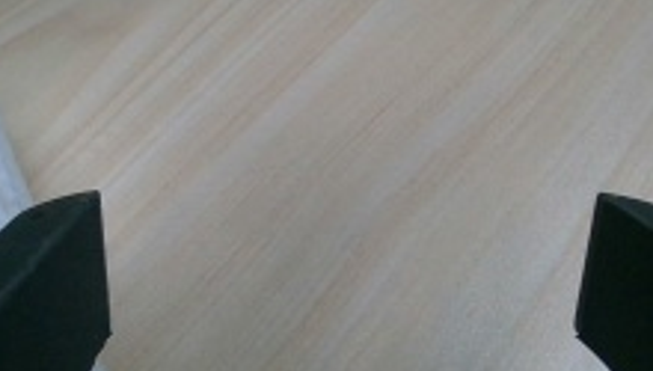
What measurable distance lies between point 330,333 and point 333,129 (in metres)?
0.056

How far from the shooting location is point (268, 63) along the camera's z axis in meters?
0.182

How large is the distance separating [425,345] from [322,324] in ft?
0.078

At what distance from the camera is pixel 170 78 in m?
0.178

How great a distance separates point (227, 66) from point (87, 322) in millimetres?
105

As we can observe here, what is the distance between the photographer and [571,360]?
0.148 meters

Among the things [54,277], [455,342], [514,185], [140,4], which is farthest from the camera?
[140,4]

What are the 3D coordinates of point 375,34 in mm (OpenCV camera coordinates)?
(14, -44, 191)

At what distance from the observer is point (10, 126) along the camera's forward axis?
0.167 m

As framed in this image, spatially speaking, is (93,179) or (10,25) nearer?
(93,179)

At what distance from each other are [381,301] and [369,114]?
0.173 feet

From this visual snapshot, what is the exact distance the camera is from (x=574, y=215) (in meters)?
0.166

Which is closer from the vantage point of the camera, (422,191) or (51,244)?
(51,244)

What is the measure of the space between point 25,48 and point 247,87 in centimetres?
6.5

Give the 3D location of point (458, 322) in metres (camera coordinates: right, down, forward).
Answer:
(0.030, 0.031, 0.150)

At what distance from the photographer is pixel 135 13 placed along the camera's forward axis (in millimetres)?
188

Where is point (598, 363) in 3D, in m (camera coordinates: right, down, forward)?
(0.060, 0.040, 0.147)

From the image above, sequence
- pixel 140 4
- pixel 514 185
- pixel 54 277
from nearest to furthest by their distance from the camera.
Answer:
pixel 54 277 → pixel 514 185 → pixel 140 4

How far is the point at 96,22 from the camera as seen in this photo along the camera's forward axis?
0.186 meters

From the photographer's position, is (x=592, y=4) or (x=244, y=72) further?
(x=592, y=4)

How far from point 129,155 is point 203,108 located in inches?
0.94

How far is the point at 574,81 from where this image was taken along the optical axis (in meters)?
0.188

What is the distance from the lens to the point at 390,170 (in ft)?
0.553
